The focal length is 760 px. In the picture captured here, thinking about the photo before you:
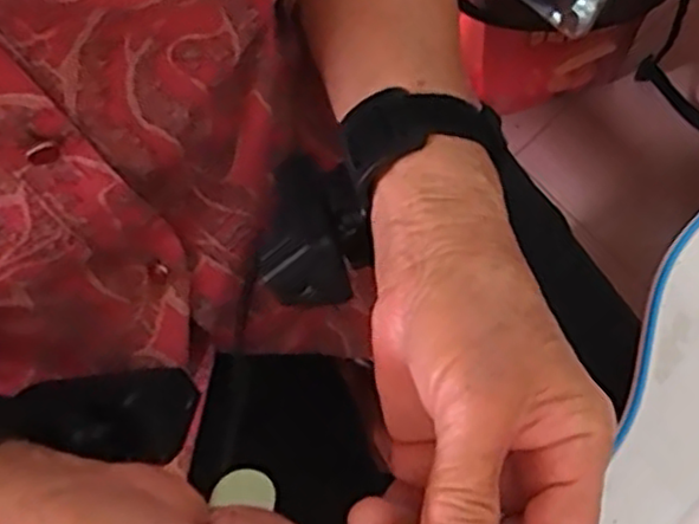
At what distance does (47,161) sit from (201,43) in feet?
0.240

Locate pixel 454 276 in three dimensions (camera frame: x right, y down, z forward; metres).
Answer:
(0.035, 0.005, 0.248)

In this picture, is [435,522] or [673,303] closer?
[435,522]

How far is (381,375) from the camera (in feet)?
0.914

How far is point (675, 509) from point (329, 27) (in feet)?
0.838

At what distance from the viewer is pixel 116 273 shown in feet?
1.224

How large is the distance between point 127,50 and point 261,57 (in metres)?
0.059

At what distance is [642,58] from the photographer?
0.976 m

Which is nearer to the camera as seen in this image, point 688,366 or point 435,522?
point 435,522

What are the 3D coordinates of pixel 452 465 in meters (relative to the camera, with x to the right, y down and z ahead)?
(0.032, 0.060, 0.230)

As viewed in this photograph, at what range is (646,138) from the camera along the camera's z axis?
3.283ft

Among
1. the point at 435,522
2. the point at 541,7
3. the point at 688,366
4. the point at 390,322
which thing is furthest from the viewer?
the point at 541,7

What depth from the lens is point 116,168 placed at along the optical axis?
32.3 centimetres

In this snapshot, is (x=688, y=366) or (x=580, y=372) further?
(x=688, y=366)

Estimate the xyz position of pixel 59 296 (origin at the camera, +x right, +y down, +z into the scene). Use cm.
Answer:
(-12.0, 1.3, 37.0)

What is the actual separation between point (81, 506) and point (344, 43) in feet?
0.645

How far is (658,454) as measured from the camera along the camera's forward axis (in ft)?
1.040

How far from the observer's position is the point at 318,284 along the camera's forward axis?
31.0 centimetres

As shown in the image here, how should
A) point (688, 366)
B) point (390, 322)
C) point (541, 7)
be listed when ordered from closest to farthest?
1. point (390, 322)
2. point (688, 366)
3. point (541, 7)

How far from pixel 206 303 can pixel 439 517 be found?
7.14 inches

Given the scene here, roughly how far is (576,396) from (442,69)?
0.146 m

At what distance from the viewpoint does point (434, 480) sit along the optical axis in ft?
0.762

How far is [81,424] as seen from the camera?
0.310 metres
